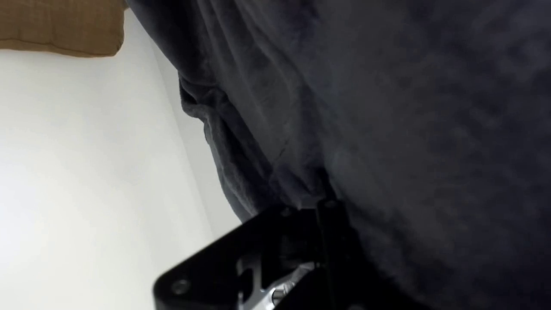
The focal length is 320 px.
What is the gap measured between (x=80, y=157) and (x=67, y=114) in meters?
0.183

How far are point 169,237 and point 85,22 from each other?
1.037 meters

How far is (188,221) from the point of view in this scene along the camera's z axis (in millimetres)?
1743

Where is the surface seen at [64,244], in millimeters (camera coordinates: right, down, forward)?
(-832, 345, 1233)

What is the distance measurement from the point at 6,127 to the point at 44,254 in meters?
0.478

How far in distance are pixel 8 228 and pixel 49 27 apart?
2.345 feet

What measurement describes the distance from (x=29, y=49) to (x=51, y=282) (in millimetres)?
857

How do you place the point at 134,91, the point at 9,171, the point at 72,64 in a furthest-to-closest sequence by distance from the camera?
the point at 134,91
the point at 72,64
the point at 9,171

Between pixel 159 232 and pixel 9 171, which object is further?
pixel 159 232

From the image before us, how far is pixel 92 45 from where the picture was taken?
125.2 centimetres

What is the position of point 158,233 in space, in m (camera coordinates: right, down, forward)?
(-0.601, 0.386, 1.588)

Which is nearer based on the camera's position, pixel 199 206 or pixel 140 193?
pixel 140 193

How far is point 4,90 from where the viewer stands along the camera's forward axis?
1.136 meters

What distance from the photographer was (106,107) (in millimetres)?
1447

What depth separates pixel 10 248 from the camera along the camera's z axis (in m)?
1.095

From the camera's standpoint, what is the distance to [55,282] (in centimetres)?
119.3

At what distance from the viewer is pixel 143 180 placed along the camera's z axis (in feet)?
5.109

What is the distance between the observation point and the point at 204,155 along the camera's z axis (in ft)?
5.603

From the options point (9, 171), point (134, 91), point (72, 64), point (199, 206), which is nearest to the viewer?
point (9, 171)

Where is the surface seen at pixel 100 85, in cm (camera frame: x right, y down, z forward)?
(-80.4, -32.4, 143.4)

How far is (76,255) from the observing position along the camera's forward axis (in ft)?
4.148

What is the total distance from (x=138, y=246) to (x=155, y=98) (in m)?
0.748
